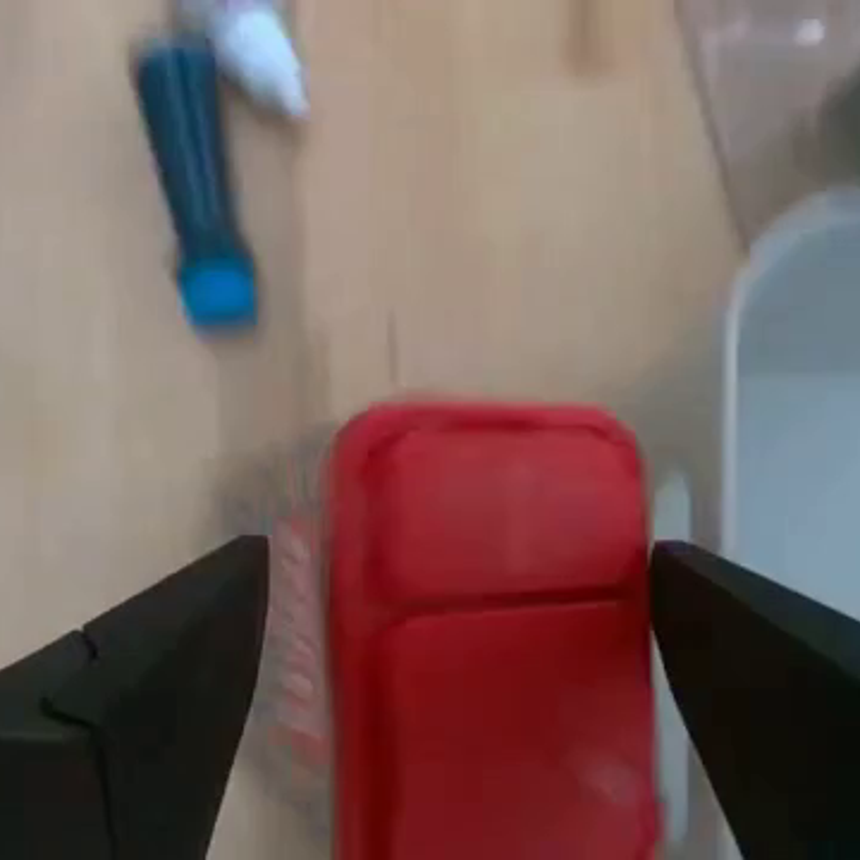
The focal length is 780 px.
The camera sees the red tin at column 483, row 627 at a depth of 93 mm.
